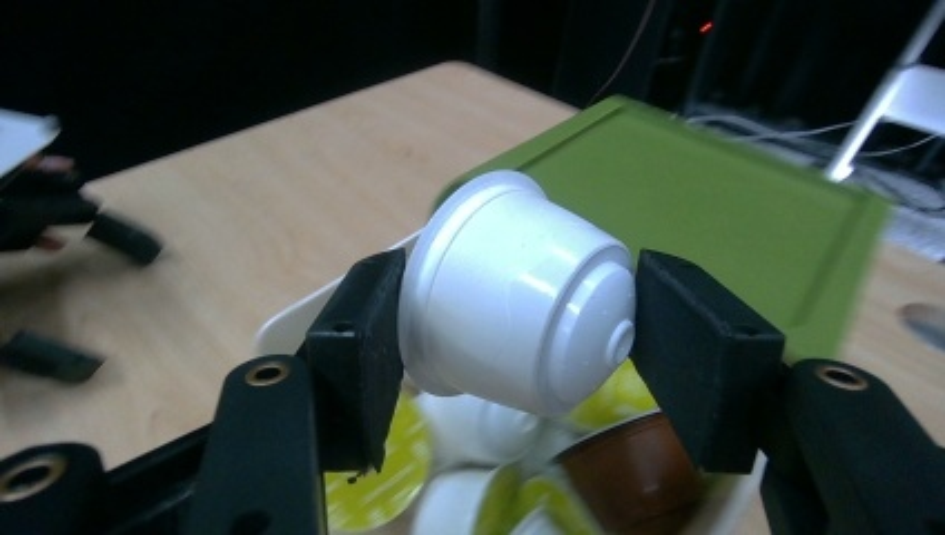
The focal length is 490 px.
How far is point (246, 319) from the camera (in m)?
0.301
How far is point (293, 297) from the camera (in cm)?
31.7
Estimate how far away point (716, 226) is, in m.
0.191
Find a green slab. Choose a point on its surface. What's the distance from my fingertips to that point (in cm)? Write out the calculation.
Where the fingertips would meet: at (509, 304), depth: about 11.2 cm
Green slab: at (694, 197), depth: about 20.6 cm
Ahead = object depth - fingertip depth = 20.6 - 11.2 = 9.4 cm
Right of the fingertips: about 8.7 cm
Down from the fingertips: about -3.9 cm
Total distance = sqrt(ahead^2 + right^2 + down^2) = sqrt(9.4^2 + 8.7^2 + (-3.9)^2) = 13.4 cm
